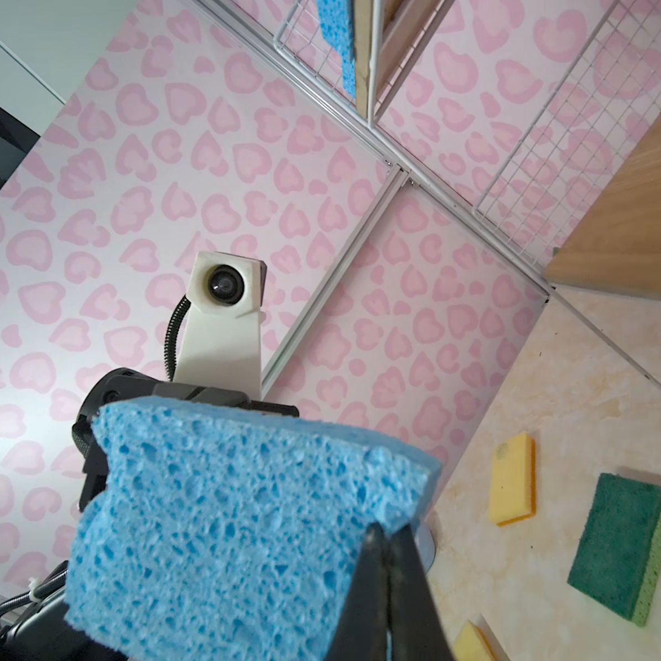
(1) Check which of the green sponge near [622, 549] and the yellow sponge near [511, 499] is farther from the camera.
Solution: yellow sponge
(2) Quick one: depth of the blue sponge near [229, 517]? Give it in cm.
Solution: 10.4
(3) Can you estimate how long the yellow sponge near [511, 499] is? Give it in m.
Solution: 0.115
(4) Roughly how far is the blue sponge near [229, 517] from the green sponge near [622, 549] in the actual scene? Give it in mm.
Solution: 388
